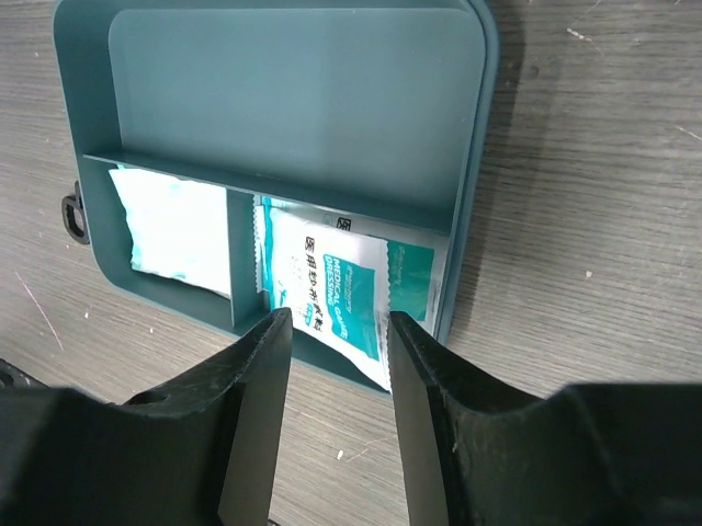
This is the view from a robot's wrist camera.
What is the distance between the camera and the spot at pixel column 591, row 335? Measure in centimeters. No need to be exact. 16
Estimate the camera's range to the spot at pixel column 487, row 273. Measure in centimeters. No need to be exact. 17
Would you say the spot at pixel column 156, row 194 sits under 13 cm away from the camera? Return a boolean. false
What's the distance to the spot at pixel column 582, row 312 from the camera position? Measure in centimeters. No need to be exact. 16
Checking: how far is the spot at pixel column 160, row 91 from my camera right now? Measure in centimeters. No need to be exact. 22
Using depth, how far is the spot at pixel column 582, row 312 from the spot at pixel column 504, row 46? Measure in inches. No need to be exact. 4
